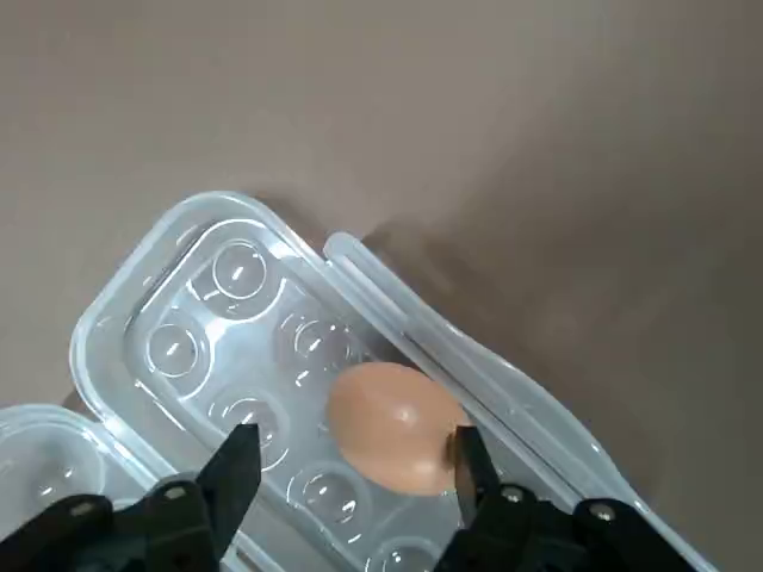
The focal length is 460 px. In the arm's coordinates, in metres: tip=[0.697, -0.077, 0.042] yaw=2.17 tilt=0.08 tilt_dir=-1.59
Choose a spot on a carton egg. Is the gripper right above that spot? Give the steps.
Carton egg: pixel (394, 428)
Going straight down, the gripper lands at: (362, 433)
Offset right in the image ≈ 0.012 m
Offset up in the image ≈ 0.003 m
Image right, in the arm's axes = (cos(yaw), sin(yaw)) = (cos(2.17), sin(2.17)) = (-0.564, 0.826)
Image up, in the arm's axes = (-sin(yaw), cos(yaw)) = (-0.826, -0.564)
Move = offset right · image right + offset up · image up = 0.012 · (-0.564, 0.826) + 0.003 · (-0.826, -0.564) = (-0.009, 0.008) m
New position = tip + move = (0.697, -0.077) + (-0.009, 0.008) = (0.688, -0.069) m
Distance to move = √((-0.009)² + 0.008²) = 0.012 m
Lined up (within 0.02 m)? 0.012 < 0.02, so yes
